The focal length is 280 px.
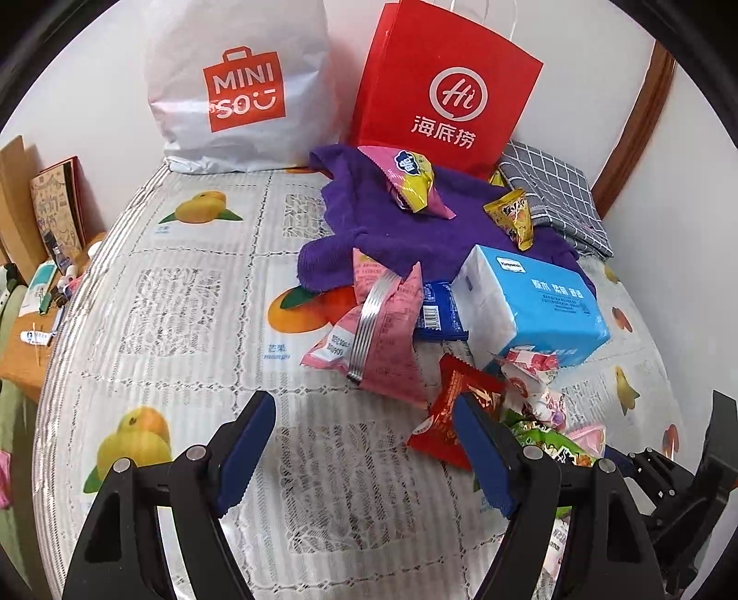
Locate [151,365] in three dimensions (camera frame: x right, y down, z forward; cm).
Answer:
(-14.0, 2.9, 14.6)

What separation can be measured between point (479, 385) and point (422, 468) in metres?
0.066

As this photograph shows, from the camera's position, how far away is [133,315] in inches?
6.32

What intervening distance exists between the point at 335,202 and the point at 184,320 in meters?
0.166

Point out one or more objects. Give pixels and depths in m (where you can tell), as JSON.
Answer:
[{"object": "folded grey checked cloth", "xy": [556, 199], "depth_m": 0.405}, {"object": "ridged silver band", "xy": [368, 317]}, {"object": "red paper bag", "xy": [445, 88], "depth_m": 0.262}, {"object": "orange logo", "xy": [235, 88]}, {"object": "dark blue packet", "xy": [438, 309], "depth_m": 0.214}, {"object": "red packet", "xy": [441, 428], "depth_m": 0.155}]

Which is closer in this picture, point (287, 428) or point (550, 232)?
point (287, 428)

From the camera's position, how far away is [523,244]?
0.331 meters

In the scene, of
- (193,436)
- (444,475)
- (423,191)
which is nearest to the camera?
(193,436)

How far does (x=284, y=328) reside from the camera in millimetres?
190

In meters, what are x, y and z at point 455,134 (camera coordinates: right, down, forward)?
(0.129, -0.263, 0.322)

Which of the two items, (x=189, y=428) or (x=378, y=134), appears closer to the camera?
(x=189, y=428)

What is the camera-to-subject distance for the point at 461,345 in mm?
219

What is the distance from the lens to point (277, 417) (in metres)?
0.154

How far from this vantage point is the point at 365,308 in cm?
15.1

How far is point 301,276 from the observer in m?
0.205

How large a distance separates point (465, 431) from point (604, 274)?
579mm

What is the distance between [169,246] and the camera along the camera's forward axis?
0.204m

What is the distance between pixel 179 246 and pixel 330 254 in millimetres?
140
